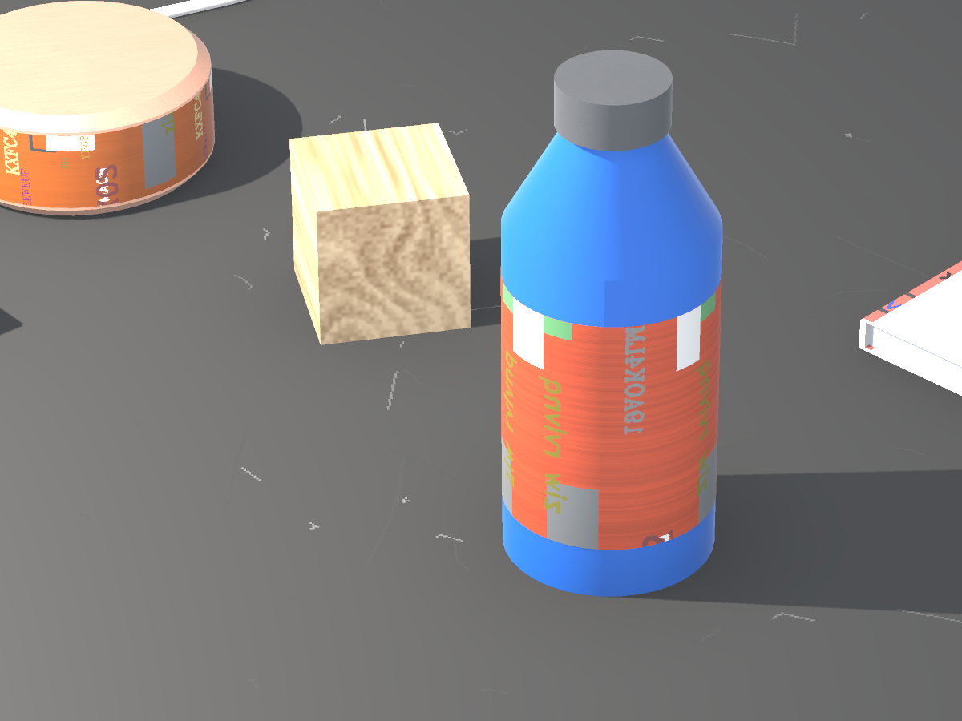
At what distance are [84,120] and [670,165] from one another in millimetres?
264

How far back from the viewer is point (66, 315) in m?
1.221

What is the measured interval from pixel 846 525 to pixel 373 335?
0.538 feet

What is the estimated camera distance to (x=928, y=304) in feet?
3.947

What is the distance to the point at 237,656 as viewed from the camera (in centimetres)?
107.4

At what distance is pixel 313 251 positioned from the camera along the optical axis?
1.199 m

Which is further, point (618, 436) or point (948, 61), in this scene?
point (948, 61)

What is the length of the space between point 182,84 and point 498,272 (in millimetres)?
117

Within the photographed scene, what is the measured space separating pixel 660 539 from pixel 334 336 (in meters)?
0.156

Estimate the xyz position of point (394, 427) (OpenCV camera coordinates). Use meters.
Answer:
(-0.025, 0.019, 1.168)

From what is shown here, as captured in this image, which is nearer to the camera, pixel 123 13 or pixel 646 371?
pixel 646 371

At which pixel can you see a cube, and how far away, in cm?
(381, 233), 119.1 cm

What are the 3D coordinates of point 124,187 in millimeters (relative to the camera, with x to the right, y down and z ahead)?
(-109, -53, 1266)

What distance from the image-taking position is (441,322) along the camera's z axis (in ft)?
3.972

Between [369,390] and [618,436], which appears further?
[369,390]

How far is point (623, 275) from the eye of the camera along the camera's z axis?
1045 mm

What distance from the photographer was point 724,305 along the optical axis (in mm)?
1223

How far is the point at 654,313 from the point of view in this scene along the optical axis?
1.053 m
